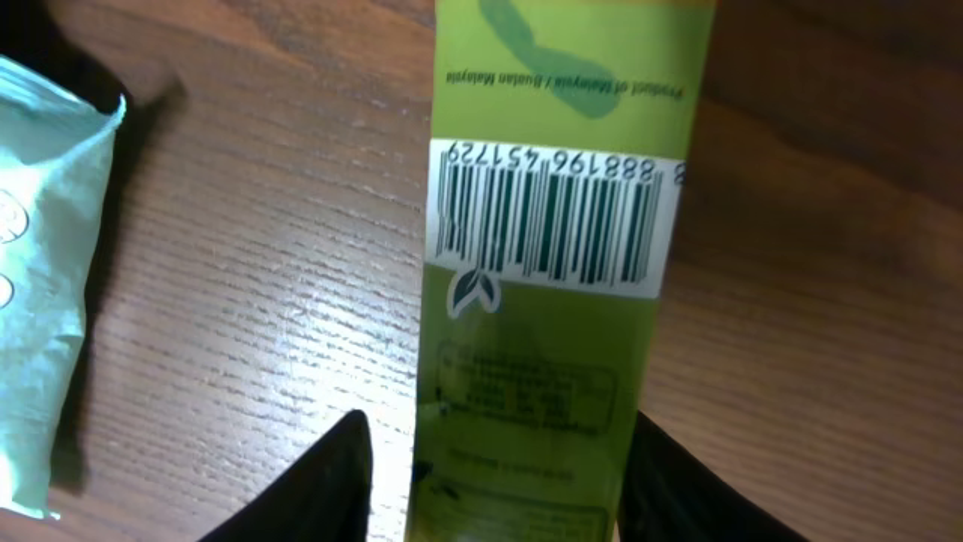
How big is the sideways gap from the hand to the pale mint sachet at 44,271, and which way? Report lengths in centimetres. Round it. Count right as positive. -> -11
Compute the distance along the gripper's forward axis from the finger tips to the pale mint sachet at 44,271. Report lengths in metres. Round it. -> 0.03
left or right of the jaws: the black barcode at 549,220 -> right
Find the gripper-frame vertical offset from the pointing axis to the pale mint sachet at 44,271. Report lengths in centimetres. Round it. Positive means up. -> 2
